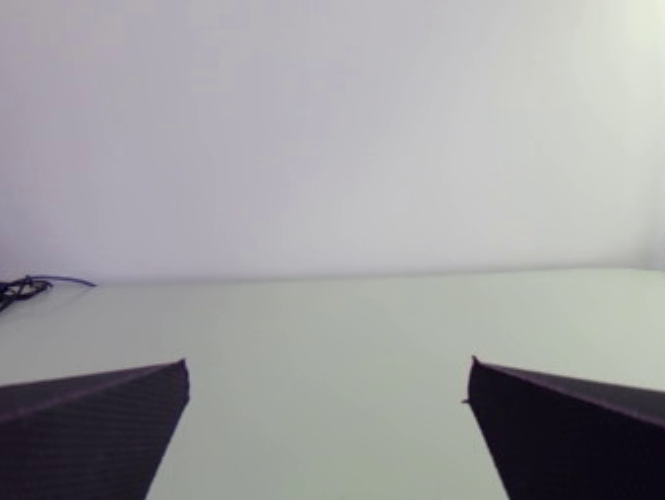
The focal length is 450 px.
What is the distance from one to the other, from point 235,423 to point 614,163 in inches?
37.44

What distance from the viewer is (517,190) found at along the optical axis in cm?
84.6

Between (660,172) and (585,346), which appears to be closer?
(585,346)

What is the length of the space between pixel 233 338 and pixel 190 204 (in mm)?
300

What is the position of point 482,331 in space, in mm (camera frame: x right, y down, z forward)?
(207, 111, 588)

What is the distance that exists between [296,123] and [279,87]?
0.070 m

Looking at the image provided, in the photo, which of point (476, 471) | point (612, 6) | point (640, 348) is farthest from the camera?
point (612, 6)

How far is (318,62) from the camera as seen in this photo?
72.8 centimetres

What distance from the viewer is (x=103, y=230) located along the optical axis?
2.436 ft

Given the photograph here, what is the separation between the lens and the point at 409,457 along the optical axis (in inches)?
13.47

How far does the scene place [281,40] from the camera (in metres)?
0.709

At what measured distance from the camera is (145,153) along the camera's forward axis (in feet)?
2.367

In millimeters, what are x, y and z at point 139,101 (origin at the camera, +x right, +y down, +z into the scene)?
(-334, -258, 697)

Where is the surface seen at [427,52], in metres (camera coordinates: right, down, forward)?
(0.173, -0.359, 0.751)

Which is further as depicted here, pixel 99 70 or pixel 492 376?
pixel 99 70

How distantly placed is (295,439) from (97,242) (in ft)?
1.896

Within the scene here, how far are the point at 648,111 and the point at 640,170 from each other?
149mm

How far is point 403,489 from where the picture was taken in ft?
1.002

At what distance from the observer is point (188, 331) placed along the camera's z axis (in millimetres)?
585

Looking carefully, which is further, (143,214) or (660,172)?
(660,172)

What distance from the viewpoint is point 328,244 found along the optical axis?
0.813 meters

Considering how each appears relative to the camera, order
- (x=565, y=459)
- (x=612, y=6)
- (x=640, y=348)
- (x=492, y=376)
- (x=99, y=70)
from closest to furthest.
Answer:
(x=565, y=459) < (x=492, y=376) < (x=640, y=348) < (x=99, y=70) < (x=612, y=6)

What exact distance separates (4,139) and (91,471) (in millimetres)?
869
